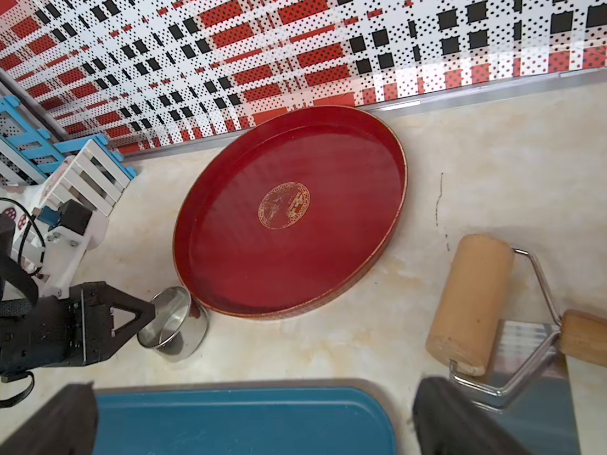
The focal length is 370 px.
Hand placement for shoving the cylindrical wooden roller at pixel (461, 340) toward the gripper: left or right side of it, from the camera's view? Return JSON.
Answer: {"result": "right"}
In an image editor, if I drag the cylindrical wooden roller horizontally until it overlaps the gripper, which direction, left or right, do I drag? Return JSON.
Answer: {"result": "left"}
